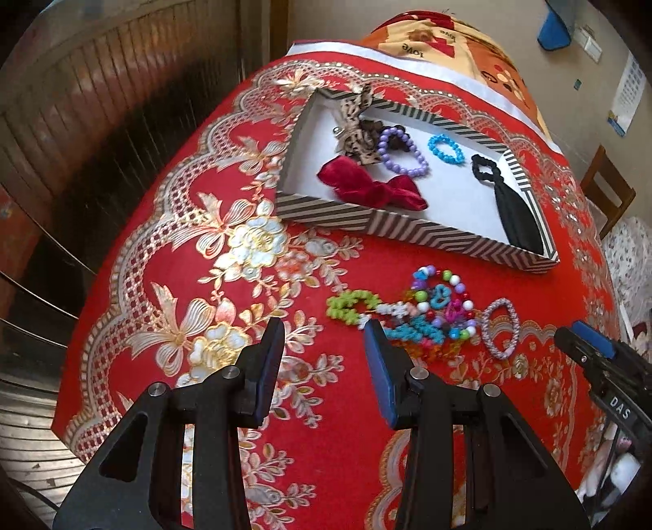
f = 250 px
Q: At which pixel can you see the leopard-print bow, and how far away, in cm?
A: [355, 123], 27cm
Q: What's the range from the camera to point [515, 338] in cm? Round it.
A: 19
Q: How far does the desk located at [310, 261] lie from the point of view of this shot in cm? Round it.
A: 21
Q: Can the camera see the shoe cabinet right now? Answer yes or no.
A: no
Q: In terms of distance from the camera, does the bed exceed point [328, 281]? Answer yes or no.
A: bed not found
